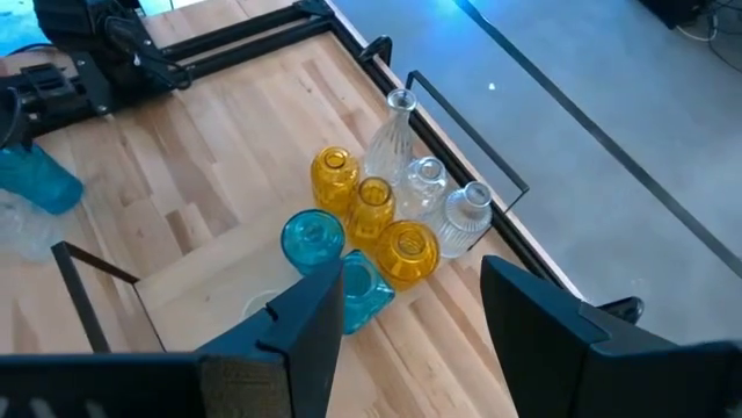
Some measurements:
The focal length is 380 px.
Input: How far off is the amber-yellow vase at 408,253 from whoever took this picture?
A: 9 cm
B: 40 cm
C: 19 cm
D: 5 cm
Output: B: 40 cm
Input: Align with the amber vase at 369,218: left or right?
A: left
B: right
Output: A: left
Input: How far does the hand have to reach forward to get level with the amber vase at 369,218?
A: 90 cm
B: 43 cm
C: 29 cm
D: 62 cm
Output: C: 29 cm
